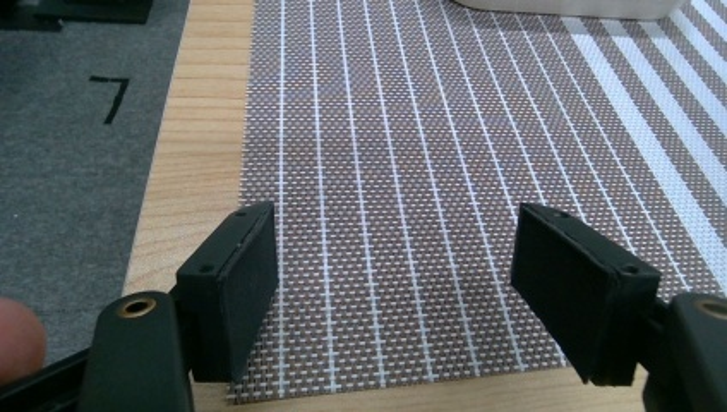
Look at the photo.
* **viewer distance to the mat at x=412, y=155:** 13.3 cm
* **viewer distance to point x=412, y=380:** 9.6 cm
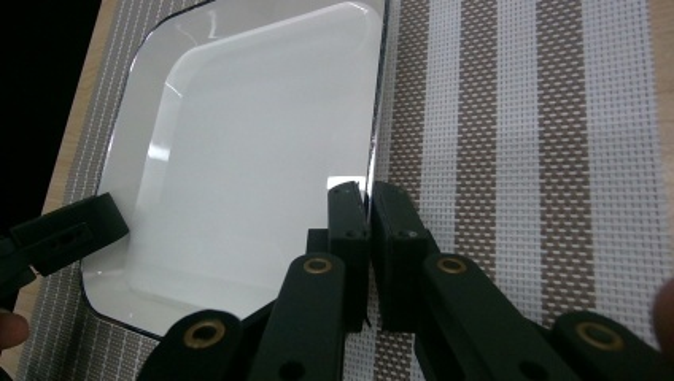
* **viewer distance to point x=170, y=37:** 18.8 cm
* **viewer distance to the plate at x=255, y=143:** 14.9 cm
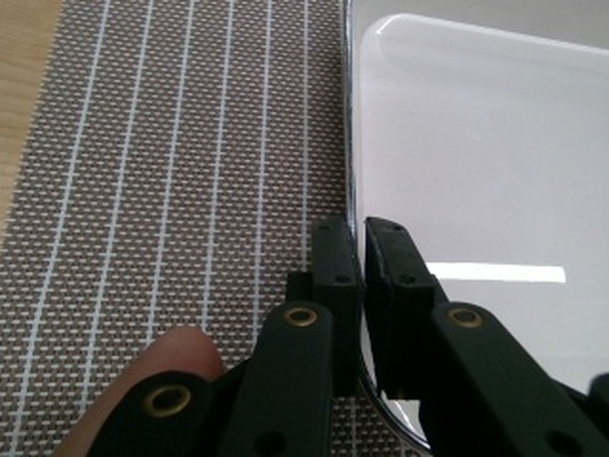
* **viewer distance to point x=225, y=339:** 10.5 cm
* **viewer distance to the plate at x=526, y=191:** 13.0 cm
